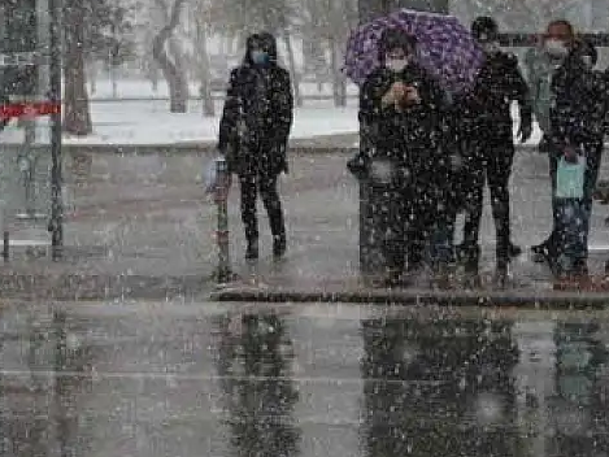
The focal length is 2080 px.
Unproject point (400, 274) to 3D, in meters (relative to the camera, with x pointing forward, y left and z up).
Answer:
(17.58, -0.81, -0.39)

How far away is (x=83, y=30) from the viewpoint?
153 feet

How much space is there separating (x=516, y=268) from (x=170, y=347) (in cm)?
523

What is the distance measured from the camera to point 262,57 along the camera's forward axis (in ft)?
62.0

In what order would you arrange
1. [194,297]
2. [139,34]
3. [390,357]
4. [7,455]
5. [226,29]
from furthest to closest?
[139,34] > [226,29] > [194,297] > [390,357] > [7,455]

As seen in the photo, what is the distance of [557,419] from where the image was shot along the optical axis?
1122cm

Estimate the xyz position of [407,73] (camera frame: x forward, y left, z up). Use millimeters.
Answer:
(17475, -859, 1301)

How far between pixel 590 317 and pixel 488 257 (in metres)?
3.72

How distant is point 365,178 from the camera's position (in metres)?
17.9

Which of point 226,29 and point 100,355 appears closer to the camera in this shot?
point 100,355

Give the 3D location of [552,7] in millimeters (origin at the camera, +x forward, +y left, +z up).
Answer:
(43583, -5167, 4618)

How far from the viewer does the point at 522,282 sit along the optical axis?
1755 centimetres

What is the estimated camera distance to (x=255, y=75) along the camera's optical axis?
18.8 metres

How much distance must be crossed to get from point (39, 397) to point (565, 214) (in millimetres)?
6789

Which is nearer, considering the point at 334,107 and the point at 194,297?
the point at 194,297

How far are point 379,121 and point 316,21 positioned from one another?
4109 cm

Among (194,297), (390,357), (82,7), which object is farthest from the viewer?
(82,7)

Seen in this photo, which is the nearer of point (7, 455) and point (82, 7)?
point (7, 455)

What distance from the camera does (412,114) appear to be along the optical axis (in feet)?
57.7

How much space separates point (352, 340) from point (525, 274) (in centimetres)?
387

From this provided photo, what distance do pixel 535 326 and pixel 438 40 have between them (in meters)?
3.45

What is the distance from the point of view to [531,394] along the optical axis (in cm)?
1214

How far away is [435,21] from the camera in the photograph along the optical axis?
1811cm
